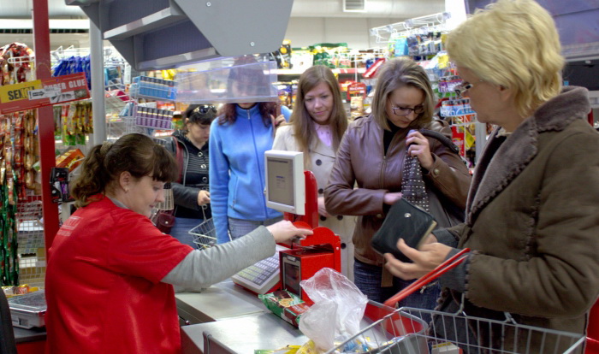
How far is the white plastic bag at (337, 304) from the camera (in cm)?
159.8
